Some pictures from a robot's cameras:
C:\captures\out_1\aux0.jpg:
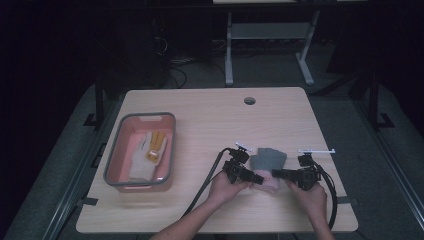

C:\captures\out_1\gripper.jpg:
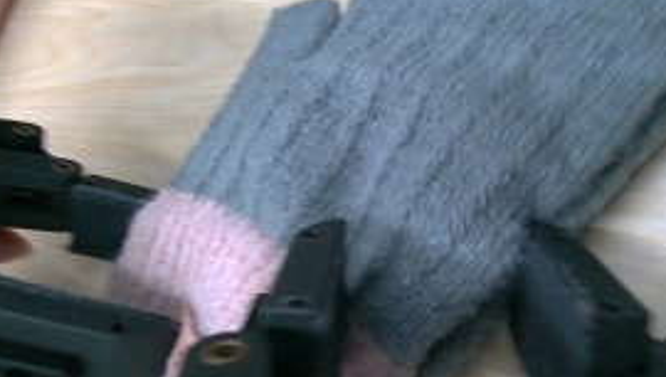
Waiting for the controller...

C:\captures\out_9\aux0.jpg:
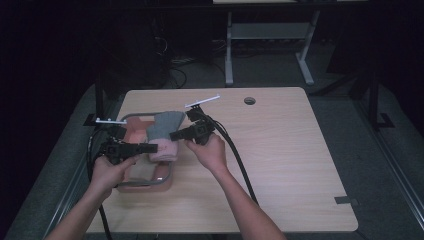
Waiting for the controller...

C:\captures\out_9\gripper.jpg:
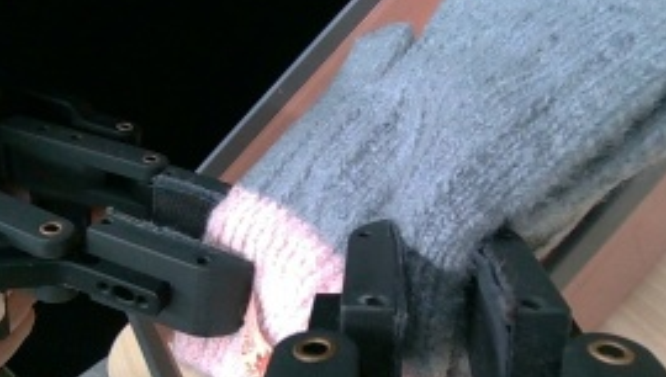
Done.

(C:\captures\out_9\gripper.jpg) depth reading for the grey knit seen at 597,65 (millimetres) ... 88
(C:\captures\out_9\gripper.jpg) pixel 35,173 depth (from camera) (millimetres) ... 175
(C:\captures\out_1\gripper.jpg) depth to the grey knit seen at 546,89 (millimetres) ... 91
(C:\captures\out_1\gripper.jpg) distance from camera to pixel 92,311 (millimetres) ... 113
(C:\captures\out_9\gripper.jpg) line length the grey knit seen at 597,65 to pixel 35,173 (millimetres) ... 163
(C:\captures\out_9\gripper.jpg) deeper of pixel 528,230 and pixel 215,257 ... pixel 215,257
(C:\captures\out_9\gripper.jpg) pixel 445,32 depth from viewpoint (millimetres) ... 129
